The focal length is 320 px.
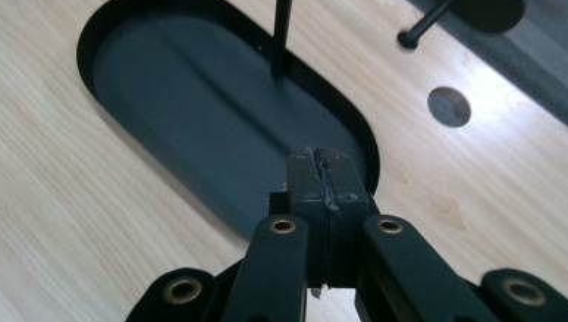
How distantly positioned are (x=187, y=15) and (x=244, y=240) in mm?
235

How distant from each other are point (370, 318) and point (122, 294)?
233 mm

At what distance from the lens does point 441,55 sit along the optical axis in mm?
359

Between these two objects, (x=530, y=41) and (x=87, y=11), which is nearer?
(x=87, y=11)

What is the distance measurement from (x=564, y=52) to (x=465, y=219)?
5.022 ft

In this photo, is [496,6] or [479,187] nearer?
[496,6]

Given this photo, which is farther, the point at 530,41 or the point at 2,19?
the point at 530,41

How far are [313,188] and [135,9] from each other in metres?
0.32

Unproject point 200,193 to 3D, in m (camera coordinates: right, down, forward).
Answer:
(-0.071, 0.027, 0.274)

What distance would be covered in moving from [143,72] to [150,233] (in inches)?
5.96

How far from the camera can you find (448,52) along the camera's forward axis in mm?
362

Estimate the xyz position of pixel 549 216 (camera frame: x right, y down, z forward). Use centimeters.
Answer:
(26.2, 5.5, 30.8)

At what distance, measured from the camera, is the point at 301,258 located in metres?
0.06

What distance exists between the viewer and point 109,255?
250 mm

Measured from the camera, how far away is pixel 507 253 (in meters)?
0.29

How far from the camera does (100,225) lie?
25.7 cm

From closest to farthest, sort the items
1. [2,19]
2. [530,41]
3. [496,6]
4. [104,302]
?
[496,6]
[104,302]
[2,19]
[530,41]

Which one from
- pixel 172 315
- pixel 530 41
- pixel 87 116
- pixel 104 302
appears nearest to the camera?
pixel 172 315

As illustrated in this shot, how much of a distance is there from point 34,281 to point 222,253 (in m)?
0.14

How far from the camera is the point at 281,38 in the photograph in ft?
0.88

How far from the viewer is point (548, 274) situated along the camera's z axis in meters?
0.29

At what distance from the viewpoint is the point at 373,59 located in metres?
0.34

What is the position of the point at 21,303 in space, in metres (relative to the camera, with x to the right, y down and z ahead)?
(-0.189, 0.103, 0.233)
